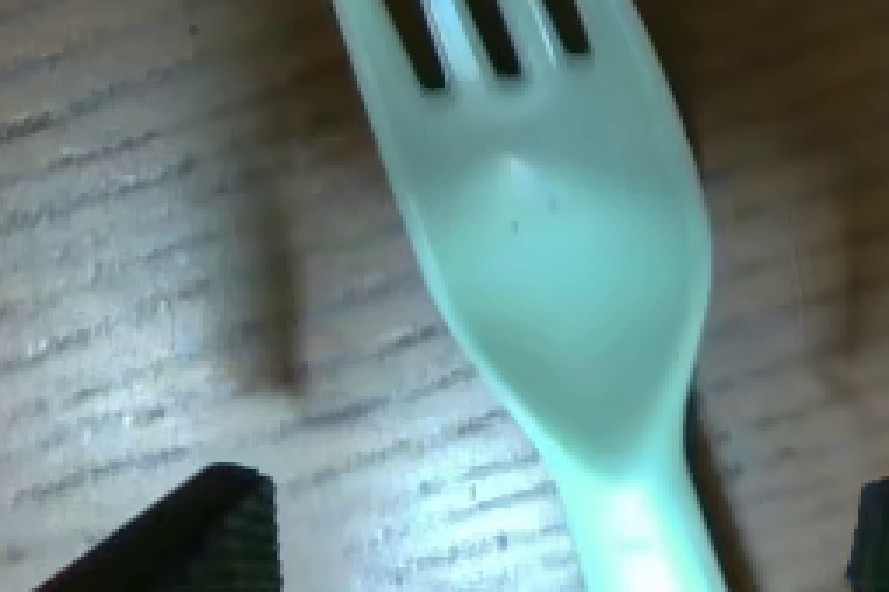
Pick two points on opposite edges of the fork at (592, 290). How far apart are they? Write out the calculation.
Physical size ≈ 2.4 cm
Edge pixels: (456, 337), (708, 252)
Size in pixels = √((708 − 456)² + (337 − 252)²) = 266 px
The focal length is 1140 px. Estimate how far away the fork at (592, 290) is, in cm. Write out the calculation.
Distance from the camera = focal length × physical size / size in pixels = 1140 × 2.4 / 266 = 10.3 cm
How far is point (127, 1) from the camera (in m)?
0.095
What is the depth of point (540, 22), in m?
0.096
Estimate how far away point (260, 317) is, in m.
0.105
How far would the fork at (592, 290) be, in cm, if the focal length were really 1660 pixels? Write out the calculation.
Distance from the camera = focal length × physical size / size in pixels = 1660 × 2.4 / 266 = 15.0 cm
